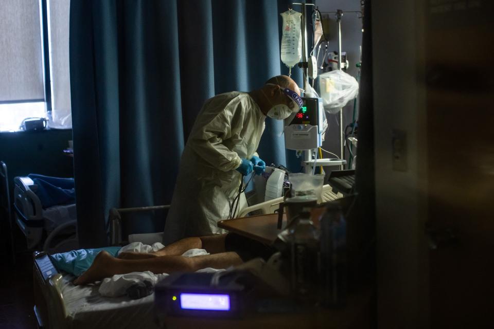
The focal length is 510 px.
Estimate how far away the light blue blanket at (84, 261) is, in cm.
224.2
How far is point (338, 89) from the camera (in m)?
3.590
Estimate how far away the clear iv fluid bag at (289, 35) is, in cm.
352.9
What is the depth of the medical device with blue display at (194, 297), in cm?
124.3
